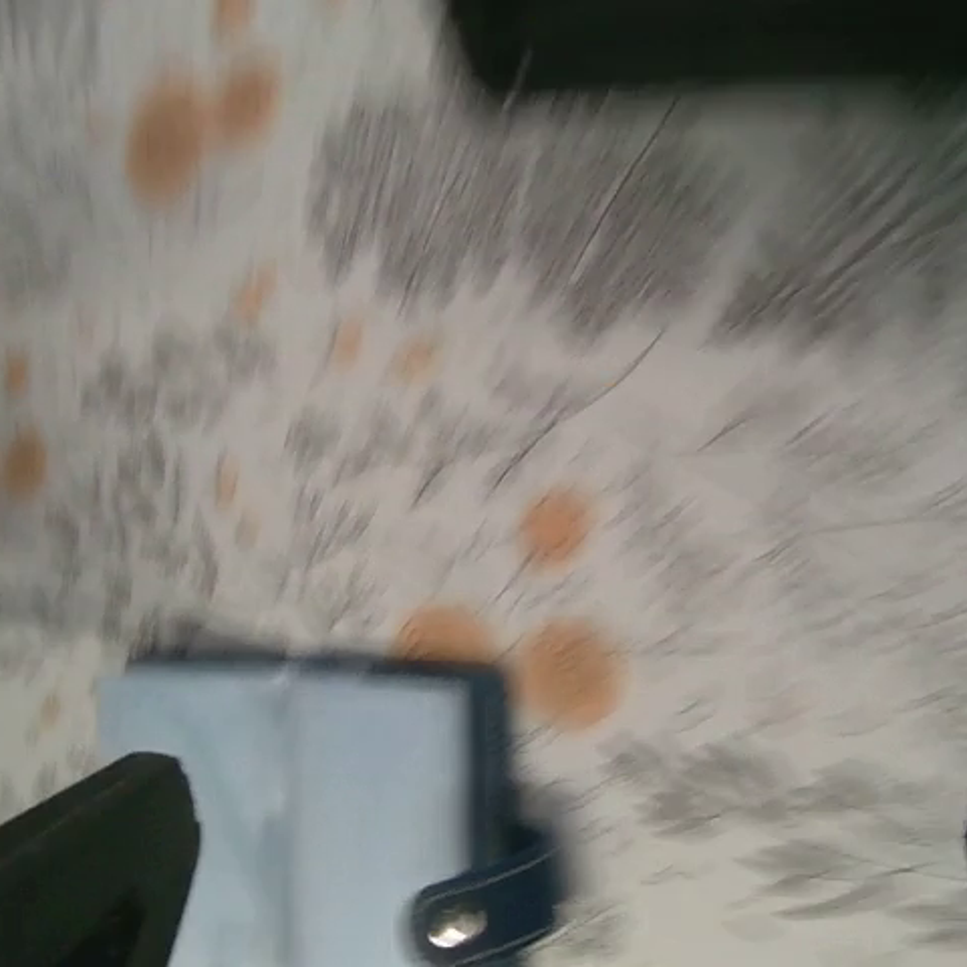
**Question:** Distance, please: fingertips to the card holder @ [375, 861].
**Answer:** 185 mm

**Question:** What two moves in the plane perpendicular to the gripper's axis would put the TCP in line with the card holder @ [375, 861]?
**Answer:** left: 63 mm, then down: 135 mm

